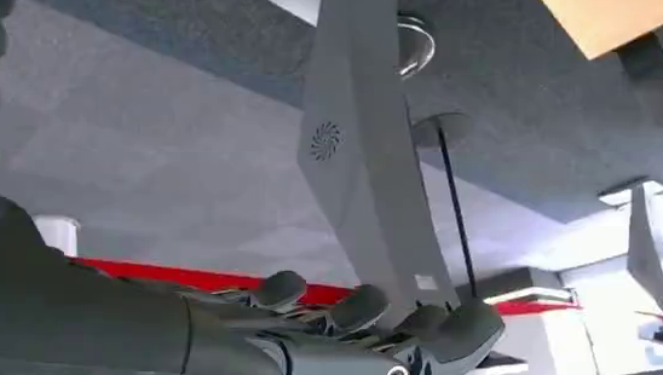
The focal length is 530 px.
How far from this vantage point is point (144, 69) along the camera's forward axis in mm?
1595

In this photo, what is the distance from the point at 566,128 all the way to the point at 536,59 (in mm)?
667

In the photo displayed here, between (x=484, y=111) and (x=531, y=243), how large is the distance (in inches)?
90.91

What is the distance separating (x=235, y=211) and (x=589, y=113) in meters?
1.733

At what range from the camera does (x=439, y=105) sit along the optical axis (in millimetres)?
2028

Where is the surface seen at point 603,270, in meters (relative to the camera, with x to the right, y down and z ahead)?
(2.675, 0.817, 5.046)

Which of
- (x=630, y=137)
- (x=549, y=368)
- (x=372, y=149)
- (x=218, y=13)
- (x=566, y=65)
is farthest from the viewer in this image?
(x=549, y=368)

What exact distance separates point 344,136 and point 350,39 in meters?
0.223

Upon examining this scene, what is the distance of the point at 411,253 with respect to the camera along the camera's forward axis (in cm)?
104.6

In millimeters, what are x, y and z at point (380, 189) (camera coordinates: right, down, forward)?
(101, 4, 1070)

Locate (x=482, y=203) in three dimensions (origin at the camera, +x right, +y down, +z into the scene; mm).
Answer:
(901, 98, 3101)

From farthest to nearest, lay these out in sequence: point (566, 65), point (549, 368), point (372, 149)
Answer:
point (549, 368) → point (566, 65) → point (372, 149)

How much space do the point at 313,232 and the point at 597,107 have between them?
1.677 metres

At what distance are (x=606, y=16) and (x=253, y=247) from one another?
9.488ft

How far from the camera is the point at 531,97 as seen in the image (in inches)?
81.61

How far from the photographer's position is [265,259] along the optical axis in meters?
3.485

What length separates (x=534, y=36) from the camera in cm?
171.6

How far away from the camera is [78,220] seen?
2538 mm

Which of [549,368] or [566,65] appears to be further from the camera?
[549,368]

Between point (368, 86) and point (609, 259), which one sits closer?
point (368, 86)

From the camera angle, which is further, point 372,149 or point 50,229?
point 50,229

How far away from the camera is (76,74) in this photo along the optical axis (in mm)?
1578

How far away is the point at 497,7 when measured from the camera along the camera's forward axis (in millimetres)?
1563
